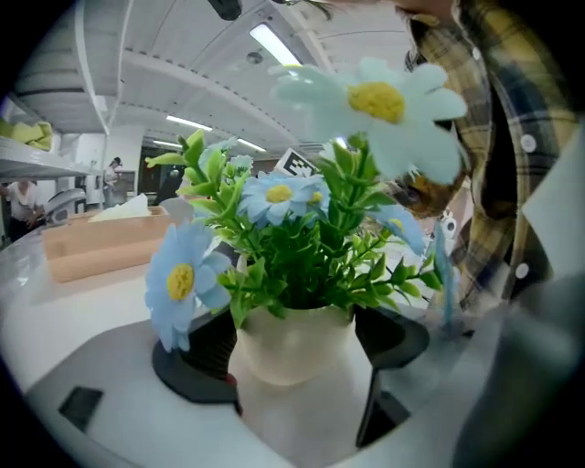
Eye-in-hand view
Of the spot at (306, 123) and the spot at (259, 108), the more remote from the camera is the spot at (306, 123).
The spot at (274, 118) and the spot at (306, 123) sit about 0.83 m from each other.
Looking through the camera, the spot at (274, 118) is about 2.91 m away.
